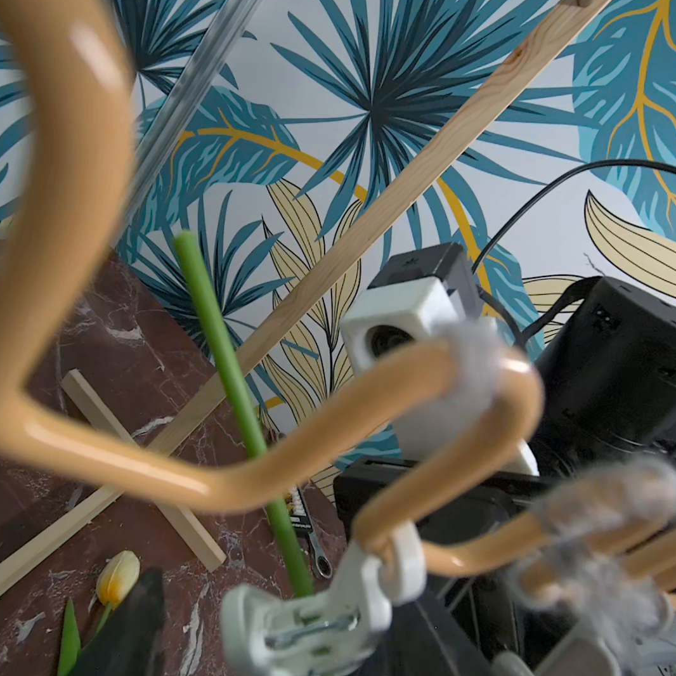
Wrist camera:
Nearer to the end effector: the yellow tulip seen at 118,575 or the white clothespin seen at 330,649? Answer: white clothespin
